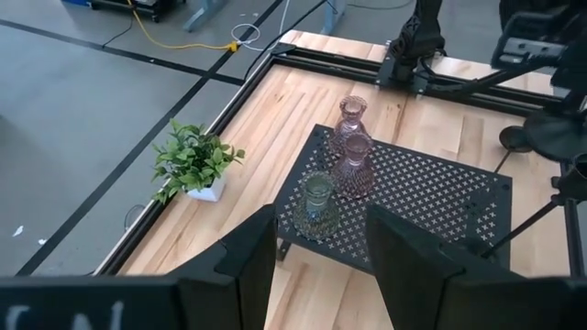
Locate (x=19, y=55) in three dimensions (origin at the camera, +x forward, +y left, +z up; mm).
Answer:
(2533, 2377, 968)

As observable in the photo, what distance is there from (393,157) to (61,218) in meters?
1.827

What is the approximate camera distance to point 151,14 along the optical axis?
2.717m

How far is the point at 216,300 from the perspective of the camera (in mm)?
47

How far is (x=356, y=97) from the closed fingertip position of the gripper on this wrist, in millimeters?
347

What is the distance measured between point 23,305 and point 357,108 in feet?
1.356

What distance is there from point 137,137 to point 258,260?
2114mm

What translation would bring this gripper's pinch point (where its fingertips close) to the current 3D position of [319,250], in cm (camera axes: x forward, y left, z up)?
(29.1, -2.2, -9.3)

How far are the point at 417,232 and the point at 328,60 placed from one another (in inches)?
32.77

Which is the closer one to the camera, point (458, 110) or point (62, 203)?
point (458, 110)

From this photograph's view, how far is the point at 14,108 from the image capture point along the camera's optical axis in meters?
2.133

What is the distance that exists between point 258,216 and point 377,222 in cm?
3.7

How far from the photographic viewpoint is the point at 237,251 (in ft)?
0.226

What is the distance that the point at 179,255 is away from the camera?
1.792 ft

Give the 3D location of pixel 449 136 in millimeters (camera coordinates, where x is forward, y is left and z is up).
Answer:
(671, -350, 72)

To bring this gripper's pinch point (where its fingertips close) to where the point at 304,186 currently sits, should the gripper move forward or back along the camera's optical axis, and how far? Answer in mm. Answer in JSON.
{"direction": "forward", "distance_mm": 248}

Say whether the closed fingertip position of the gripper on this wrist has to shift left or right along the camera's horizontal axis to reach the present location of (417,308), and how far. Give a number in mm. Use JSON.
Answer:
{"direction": "right", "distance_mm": 19}

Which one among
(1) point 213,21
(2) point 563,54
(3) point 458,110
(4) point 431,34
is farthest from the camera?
(1) point 213,21

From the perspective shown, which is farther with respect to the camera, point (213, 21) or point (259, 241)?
point (213, 21)

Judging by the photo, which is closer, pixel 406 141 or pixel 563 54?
pixel 563 54

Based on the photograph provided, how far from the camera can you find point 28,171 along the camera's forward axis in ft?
5.868

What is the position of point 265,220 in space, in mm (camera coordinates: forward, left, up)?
(89, 9, -16)

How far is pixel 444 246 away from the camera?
73 millimetres

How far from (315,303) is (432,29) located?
61.0cm

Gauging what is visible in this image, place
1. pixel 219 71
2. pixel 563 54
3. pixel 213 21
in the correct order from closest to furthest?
1. pixel 563 54
2. pixel 219 71
3. pixel 213 21

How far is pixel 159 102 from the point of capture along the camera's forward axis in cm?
209.5

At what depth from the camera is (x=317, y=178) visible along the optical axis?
1.177 ft
